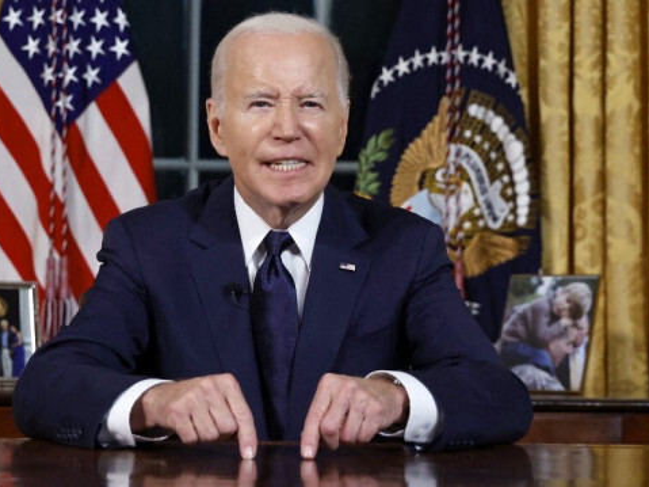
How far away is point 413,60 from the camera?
4.11 metres

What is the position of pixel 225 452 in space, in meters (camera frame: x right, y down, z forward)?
(-0.13, 0.28, 1.59)

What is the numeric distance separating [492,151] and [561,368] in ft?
2.66

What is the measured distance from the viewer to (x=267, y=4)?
175 inches

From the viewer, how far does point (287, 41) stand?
2.24 meters

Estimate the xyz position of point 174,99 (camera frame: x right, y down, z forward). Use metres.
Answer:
(-0.57, -0.54, 4.45)

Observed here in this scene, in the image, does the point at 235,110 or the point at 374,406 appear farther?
the point at 235,110

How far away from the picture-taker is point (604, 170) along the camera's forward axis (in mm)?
4087

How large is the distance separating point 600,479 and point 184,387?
608mm

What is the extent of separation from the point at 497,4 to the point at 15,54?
5.44 ft

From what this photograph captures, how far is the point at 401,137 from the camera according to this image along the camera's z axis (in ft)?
13.4

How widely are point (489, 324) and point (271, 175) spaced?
189cm

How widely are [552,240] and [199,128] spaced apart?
1.39 meters

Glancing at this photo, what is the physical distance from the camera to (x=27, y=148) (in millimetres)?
4019

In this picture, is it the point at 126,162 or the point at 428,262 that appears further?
the point at 126,162

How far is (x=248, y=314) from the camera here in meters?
2.14

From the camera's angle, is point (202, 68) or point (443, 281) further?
point (202, 68)

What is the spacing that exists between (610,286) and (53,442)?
2.66 metres

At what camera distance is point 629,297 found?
4.05 meters

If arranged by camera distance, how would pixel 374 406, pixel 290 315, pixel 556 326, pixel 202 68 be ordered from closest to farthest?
pixel 374 406
pixel 290 315
pixel 556 326
pixel 202 68

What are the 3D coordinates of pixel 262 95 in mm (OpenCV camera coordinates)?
(-118, -279, 2236)

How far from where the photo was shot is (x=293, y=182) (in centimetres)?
223

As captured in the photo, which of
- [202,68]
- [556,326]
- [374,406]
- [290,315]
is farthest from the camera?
[202,68]
